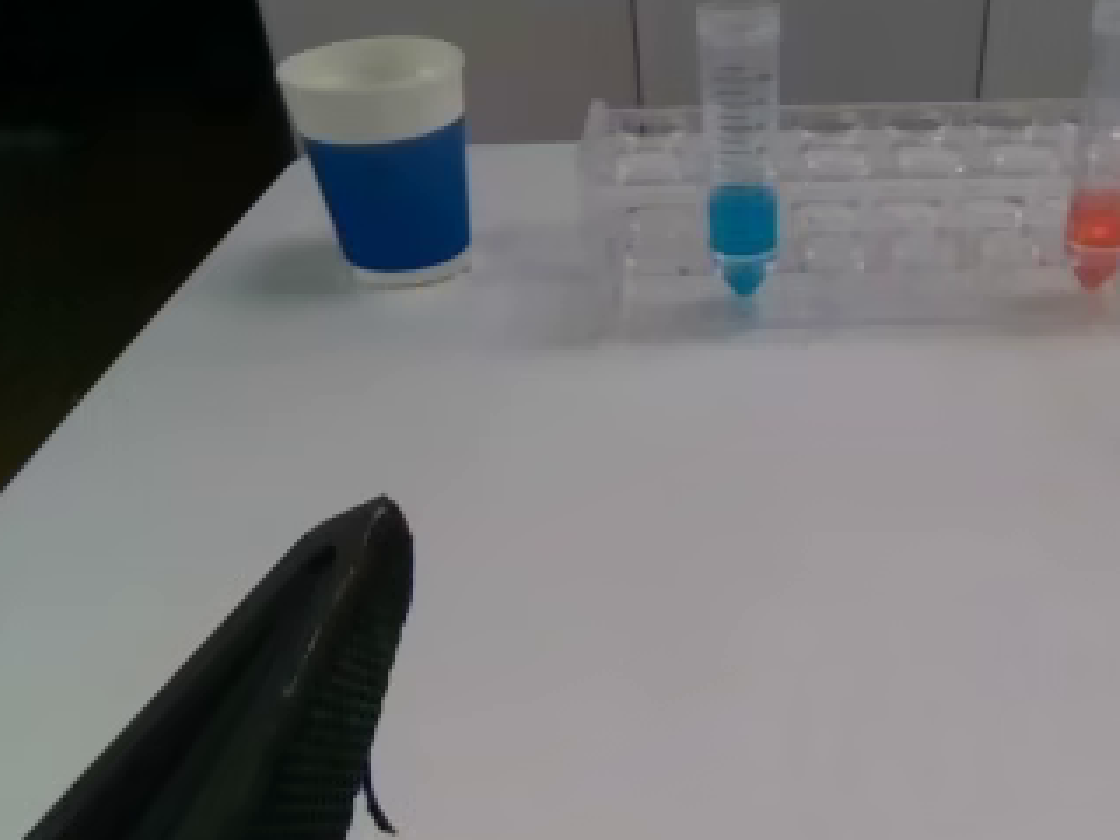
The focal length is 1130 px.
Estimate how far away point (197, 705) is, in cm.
8.8
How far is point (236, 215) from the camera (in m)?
2.55
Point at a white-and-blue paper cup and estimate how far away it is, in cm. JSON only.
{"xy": [376, 85], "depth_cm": 45.3}
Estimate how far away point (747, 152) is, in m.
0.44
